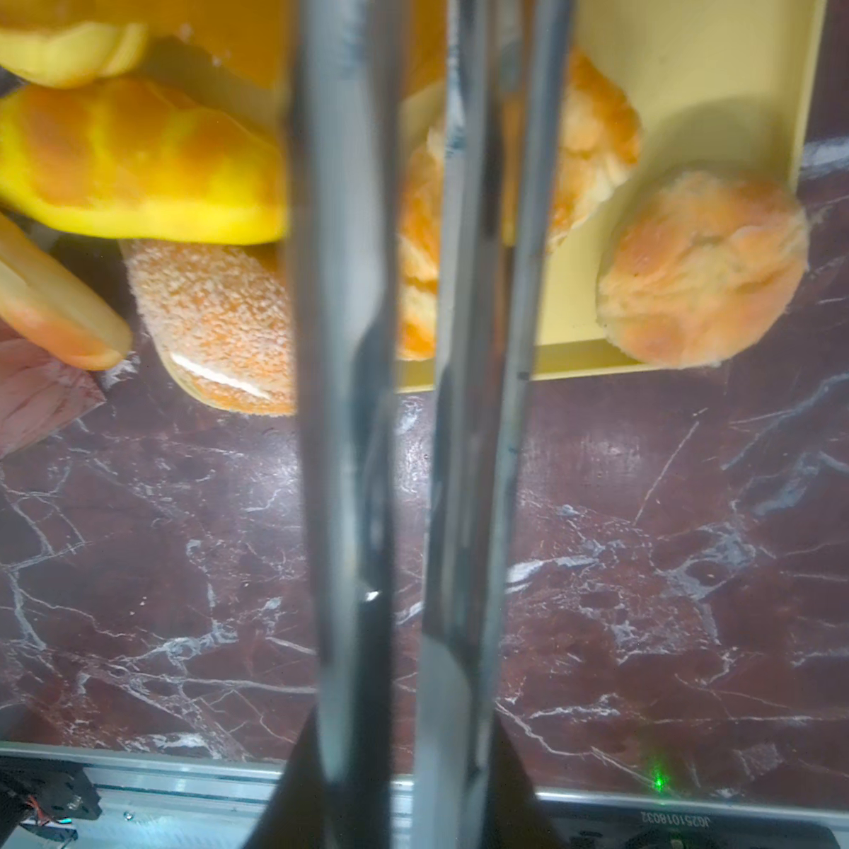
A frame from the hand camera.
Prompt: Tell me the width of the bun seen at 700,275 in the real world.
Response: 6.1 centimetres

